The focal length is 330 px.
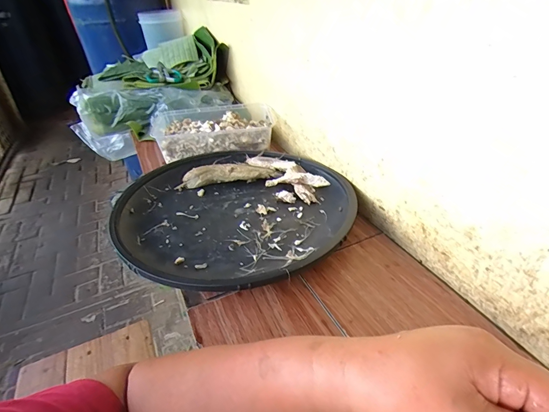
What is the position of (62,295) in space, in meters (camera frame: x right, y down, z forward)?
(-0.918, 0.388, 1.446)

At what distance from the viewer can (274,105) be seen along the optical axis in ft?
2.519

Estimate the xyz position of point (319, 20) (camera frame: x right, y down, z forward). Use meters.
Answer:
(0.071, -0.295, 0.529)

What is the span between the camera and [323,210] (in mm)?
536

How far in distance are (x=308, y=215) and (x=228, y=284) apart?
196 millimetres

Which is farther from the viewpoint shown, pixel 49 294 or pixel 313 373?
pixel 49 294

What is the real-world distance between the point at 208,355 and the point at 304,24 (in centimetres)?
54.1

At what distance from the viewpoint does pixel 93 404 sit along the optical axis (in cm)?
26.9

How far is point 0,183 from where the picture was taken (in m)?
2.131

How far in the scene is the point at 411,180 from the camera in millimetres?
444

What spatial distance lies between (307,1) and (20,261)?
1787mm

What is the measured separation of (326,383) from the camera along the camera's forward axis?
195 millimetres

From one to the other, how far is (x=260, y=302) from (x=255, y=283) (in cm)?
4.7

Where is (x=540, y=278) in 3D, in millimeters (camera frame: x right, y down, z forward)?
(256, 70, 321)

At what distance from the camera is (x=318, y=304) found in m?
0.416

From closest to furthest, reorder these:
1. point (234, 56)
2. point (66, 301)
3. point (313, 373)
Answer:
point (313, 373), point (234, 56), point (66, 301)

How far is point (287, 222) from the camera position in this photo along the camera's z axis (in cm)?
51.2

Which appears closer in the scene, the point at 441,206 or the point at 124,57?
the point at 441,206

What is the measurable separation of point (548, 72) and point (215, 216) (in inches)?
17.06

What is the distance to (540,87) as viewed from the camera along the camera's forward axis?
280mm

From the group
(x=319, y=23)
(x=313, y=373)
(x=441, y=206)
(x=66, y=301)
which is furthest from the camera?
(x=66, y=301)

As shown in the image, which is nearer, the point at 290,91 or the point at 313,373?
the point at 313,373

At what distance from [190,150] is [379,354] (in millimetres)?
597
